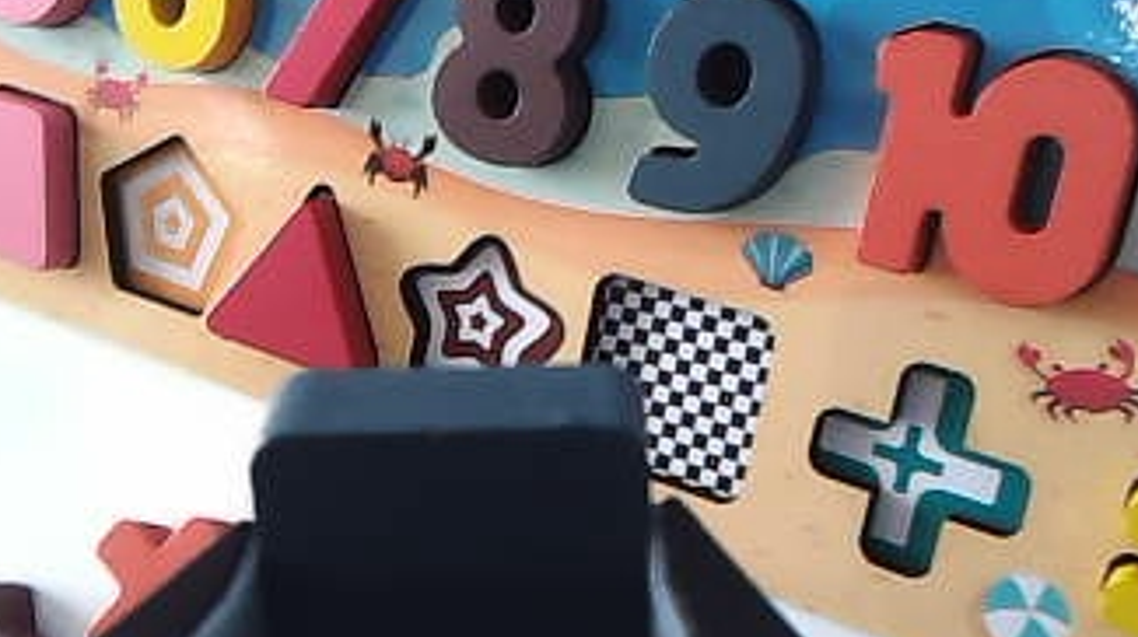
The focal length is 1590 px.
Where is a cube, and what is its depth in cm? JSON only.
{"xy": [453, 561], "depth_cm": 11.3}
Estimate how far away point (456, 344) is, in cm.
30.0
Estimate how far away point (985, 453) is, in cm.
25.2
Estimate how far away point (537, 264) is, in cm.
28.6
